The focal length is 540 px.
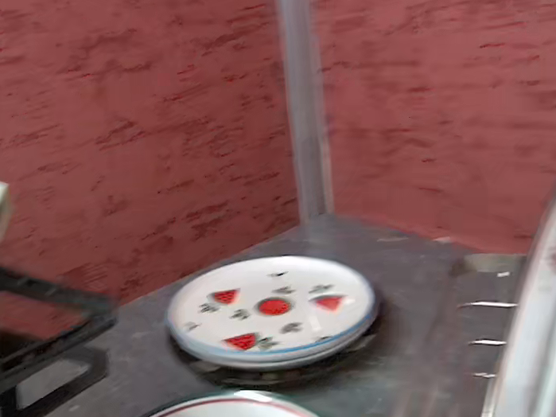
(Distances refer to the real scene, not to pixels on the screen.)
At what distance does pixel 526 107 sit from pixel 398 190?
0.695 feet

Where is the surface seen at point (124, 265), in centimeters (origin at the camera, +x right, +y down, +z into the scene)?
(-22.0, 7.6, 73.1)

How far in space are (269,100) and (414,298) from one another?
15.00 inches

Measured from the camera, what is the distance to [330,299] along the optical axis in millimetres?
565

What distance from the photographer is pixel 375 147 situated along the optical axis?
32.19 inches

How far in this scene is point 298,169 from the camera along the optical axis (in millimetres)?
903

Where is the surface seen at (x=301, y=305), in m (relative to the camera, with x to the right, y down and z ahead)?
(0.020, 0.095, 0.556)

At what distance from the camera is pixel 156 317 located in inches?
24.95

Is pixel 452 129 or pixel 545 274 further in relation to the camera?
pixel 452 129

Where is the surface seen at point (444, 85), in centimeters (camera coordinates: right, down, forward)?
(19.4, -13.7, 69.9)

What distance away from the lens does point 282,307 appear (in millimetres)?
558

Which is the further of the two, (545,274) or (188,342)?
(188,342)

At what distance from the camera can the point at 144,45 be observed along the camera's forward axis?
2.299ft

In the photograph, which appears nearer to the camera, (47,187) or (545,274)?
(545,274)

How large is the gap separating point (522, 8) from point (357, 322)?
35.3cm

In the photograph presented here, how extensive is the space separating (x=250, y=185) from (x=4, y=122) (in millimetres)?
378

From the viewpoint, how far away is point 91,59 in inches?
25.90

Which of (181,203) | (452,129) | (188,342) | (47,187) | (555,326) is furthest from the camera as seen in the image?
(181,203)

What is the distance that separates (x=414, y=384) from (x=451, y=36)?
0.393 meters

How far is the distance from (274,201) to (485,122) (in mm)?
338

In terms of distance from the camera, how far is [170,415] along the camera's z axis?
42.1 cm

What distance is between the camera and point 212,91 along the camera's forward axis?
78.0cm

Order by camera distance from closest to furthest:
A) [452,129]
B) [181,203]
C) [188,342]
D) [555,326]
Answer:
[555,326]
[188,342]
[452,129]
[181,203]
